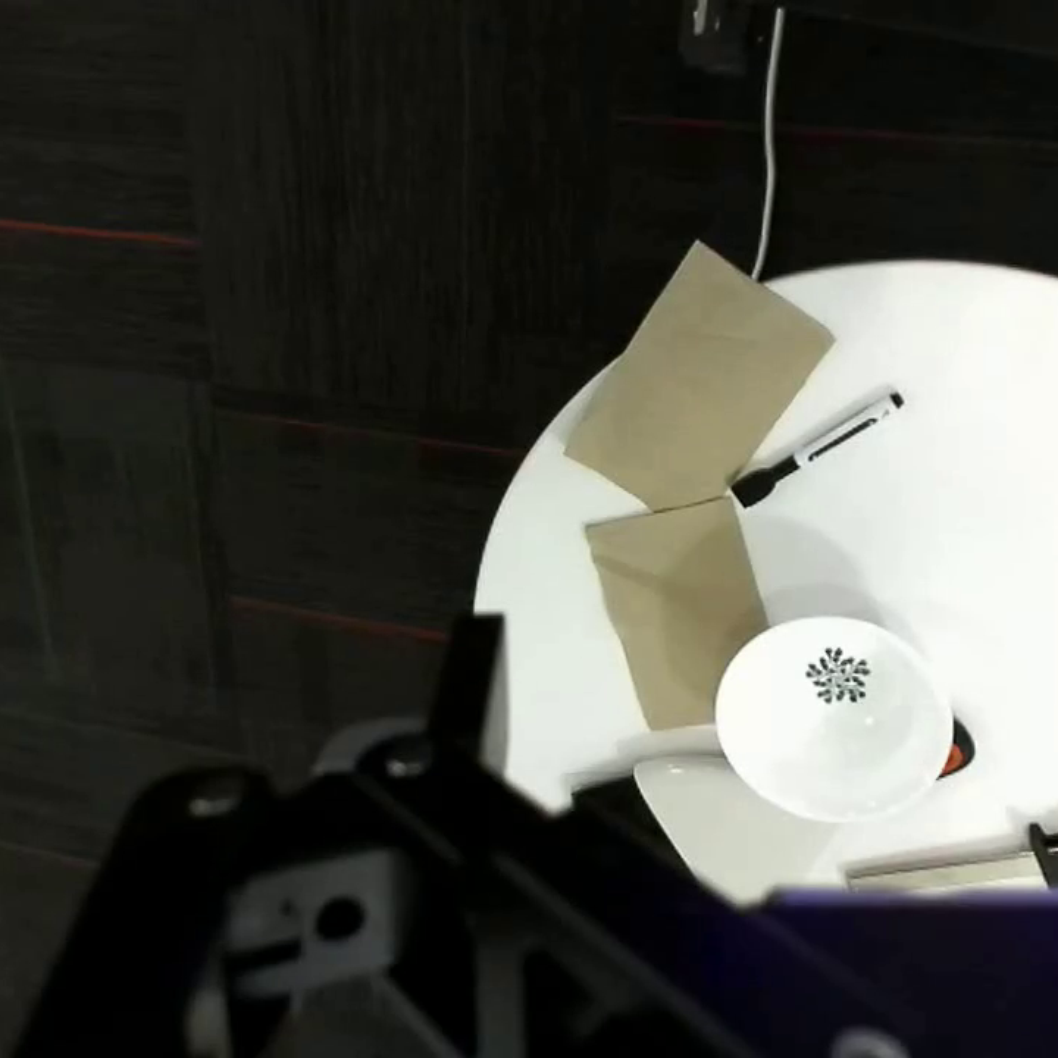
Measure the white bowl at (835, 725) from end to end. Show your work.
Actual size ≈ 14.5 cm
Endpoints: (716, 720), (951, 720)
Size in the image = 951 - 716 = 235 px
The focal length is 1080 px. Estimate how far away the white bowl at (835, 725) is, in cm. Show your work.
Depth = focal length · actual size / size in the image = 1080 · 14.5 / 235 = 66.6 cm
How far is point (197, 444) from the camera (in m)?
1.571
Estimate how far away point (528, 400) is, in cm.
142.1
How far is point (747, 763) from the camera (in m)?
0.683
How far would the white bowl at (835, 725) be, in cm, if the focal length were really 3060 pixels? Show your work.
Depth = focal length · actual size / size in the image = 3060 · 14.5 / 235 = 188.8 cm
